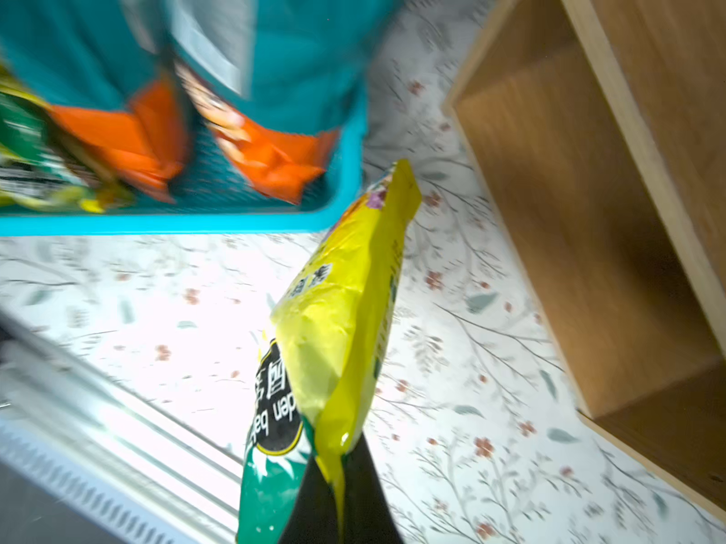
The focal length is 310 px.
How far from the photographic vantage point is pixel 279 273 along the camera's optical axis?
0.308 m

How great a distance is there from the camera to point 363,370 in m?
0.082

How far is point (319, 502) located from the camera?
0.208 feet

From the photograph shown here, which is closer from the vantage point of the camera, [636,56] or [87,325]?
[636,56]

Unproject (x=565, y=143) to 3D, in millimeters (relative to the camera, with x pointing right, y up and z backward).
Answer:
(186, 111, -291)

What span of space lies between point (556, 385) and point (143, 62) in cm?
41.9

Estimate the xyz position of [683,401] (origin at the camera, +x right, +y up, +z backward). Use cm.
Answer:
(27.0, -10.3, -27.7)

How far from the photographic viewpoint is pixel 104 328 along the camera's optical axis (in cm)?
30.4

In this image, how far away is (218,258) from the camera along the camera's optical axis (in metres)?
0.305

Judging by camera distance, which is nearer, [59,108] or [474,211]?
[59,108]

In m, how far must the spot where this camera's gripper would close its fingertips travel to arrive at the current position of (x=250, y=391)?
0.251

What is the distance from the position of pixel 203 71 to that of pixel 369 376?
0.173 m

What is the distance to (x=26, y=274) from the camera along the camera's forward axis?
29.9cm

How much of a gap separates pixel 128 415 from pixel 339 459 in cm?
35.4

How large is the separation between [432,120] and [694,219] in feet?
0.712

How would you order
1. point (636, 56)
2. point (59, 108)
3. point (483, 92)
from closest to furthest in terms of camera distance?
point (636, 56), point (59, 108), point (483, 92)

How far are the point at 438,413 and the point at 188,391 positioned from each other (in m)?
0.259

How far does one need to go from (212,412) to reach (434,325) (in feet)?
0.803

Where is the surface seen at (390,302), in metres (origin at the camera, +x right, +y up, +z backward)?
(0.009, -0.009, -0.102)

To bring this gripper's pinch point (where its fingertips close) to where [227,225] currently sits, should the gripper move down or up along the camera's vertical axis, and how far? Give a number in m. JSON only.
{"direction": "up", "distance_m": 0.078}

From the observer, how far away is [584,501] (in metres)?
0.322

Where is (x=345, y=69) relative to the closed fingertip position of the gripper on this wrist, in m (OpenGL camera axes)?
(-0.004, 0.146, -0.058)

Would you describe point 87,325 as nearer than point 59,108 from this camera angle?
No

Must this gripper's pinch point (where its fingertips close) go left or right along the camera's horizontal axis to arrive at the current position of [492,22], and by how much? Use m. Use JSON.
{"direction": "right", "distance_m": 0.087}

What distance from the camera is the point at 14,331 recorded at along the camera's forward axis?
11.86 inches

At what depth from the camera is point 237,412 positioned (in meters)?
0.311

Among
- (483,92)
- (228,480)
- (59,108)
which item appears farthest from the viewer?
(228,480)
